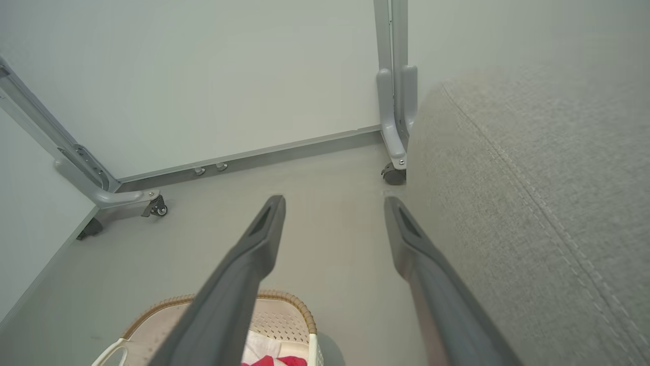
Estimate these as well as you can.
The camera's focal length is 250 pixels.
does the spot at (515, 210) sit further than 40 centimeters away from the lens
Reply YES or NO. NO
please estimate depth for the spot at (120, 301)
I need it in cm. 57.8 centimeters
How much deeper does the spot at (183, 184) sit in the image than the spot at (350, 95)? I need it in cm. 19.7 centimeters
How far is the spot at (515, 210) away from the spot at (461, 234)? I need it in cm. 5.6 centimeters
